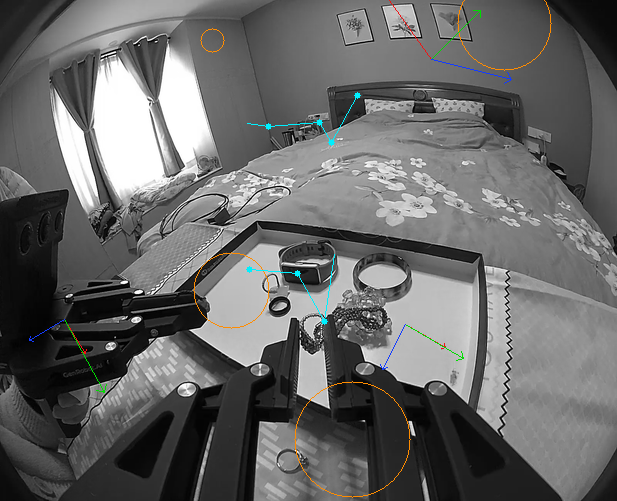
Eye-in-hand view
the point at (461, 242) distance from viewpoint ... 36.6 cm
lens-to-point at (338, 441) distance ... 12.9 cm
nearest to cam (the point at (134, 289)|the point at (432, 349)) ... The point at (134, 289)
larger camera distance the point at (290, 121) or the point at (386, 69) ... The point at (290, 121)
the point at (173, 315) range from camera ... 13.5 cm
